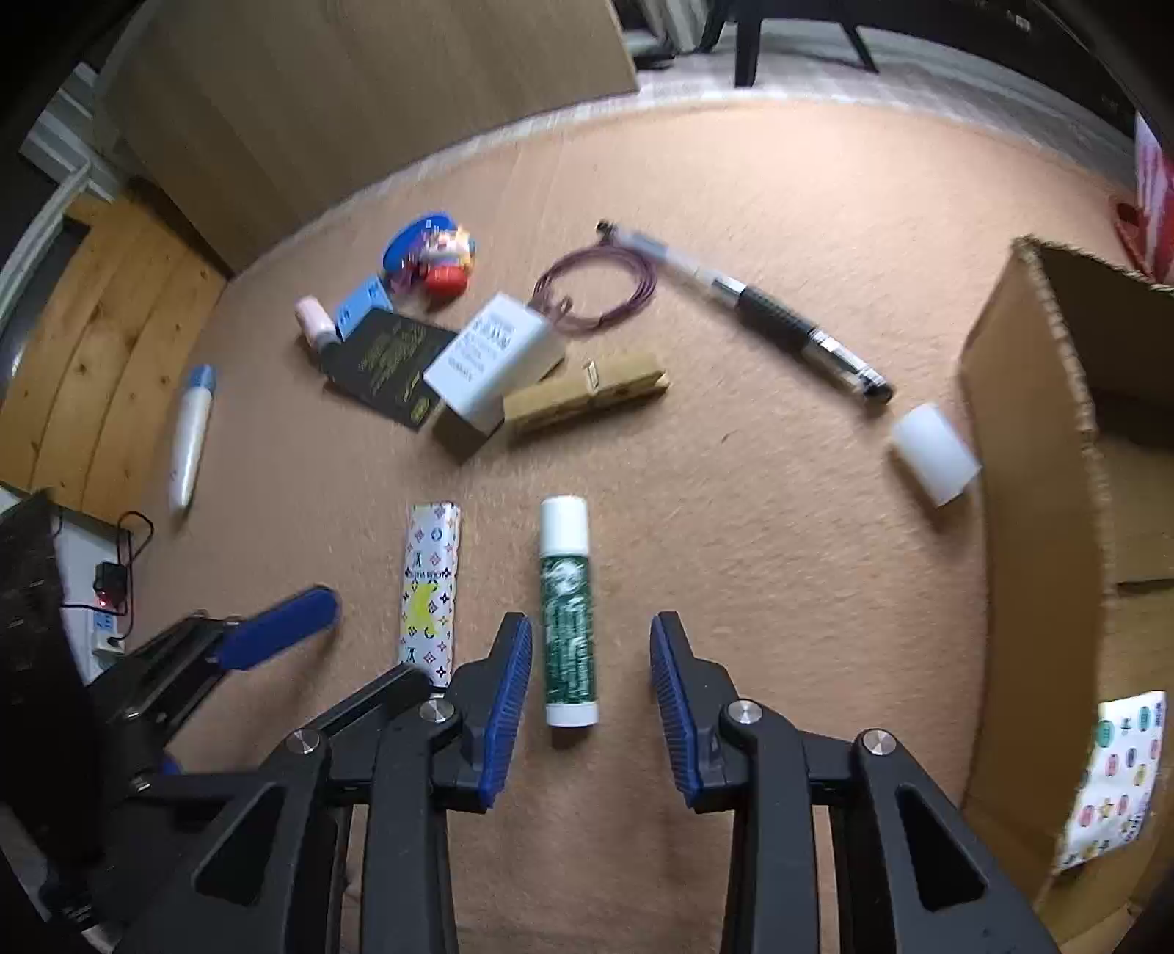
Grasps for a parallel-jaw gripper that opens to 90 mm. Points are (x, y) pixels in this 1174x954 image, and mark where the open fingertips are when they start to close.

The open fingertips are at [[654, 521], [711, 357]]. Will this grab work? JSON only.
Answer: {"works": false, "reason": "misses"}

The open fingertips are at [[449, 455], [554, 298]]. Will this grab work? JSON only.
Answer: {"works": true}

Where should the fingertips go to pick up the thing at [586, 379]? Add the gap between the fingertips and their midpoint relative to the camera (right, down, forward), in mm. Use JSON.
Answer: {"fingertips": [[482, 458], [576, 324]], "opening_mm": 65, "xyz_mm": [-22, -46, 168]}

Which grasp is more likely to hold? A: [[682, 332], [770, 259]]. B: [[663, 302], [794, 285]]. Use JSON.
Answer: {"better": "A", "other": "slips"}

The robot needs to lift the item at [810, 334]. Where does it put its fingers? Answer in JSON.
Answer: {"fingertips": [[759, 353], [809, 305]]}

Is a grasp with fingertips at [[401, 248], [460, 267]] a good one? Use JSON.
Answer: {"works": false, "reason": "too_narrow"}

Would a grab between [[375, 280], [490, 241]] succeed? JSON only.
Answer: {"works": true}

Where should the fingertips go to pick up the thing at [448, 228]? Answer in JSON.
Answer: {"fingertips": [[383, 298], [474, 218]]}

